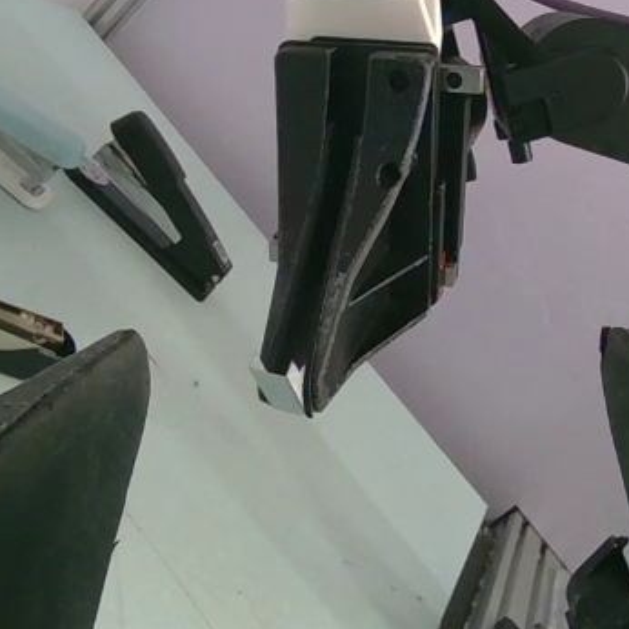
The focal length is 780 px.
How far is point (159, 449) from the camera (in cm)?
45.7
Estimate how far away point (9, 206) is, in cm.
51.5
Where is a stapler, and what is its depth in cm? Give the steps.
Position in the image: (129, 179)
Opposite edges: (106, 146), (231, 264)
Apparent size = √((231 - 106)² + (264 - 146)²) = 172 px
Real size ≈ 13.4 cm
Distance from the camera = focal length · real size / apparent size = 780 · 13.4 / 172 = 60.8 cm
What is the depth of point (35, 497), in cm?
10.0
